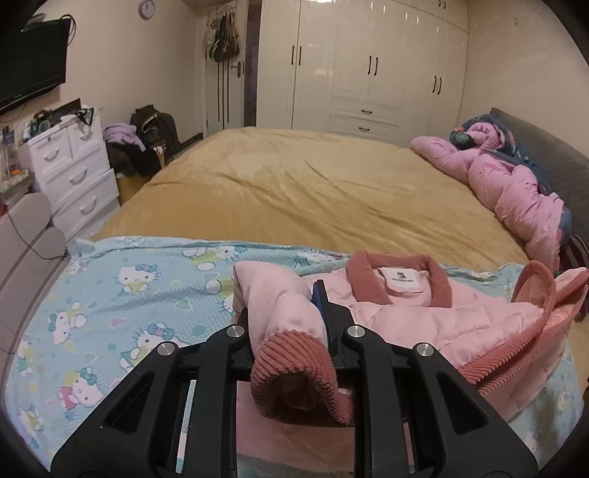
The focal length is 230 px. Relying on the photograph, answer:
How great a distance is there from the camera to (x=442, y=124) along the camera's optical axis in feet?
6.725

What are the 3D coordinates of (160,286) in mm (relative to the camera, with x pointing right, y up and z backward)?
(-253, -99, -368)

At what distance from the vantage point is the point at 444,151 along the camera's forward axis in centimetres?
111.5

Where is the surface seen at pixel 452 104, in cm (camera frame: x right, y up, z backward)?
(186.8, 153.0, -186.9)

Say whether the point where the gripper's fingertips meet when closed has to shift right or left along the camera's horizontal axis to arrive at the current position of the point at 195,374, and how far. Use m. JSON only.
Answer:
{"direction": "left", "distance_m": 0.035}

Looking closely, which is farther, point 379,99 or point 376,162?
point 379,99

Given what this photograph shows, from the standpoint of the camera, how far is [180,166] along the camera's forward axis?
82.7 centimetres

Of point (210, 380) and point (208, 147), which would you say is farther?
point (208, 147)

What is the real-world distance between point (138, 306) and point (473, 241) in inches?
36.15

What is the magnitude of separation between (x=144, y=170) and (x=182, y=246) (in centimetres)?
116.9

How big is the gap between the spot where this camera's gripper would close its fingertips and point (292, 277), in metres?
0.033

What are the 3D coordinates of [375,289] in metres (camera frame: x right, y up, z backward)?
(0.140, -0.096, -0.366)

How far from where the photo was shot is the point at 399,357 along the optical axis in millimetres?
68

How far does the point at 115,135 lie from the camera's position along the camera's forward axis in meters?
1.031

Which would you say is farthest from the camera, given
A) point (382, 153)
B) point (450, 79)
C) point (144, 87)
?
point (450, 79)

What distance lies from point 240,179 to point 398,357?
750 millimetres

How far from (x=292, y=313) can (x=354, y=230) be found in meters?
0.509

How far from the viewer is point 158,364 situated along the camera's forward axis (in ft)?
0.184

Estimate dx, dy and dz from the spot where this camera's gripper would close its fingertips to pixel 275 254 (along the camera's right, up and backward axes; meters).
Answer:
(-0.038, -0.007, -0.330)

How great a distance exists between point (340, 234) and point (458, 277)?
32.7 cm

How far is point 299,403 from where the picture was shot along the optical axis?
66 millimetres

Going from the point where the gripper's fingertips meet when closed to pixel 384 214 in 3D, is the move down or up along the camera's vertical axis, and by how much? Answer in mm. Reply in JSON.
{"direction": "up", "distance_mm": 92}

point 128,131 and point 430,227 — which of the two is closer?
point 430,227

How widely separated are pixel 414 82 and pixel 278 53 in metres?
1.484

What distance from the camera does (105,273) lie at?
0.361 m

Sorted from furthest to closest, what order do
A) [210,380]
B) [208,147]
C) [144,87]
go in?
[144,87]
[208,147]
[210,380]

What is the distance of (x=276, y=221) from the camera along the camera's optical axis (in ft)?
1.868
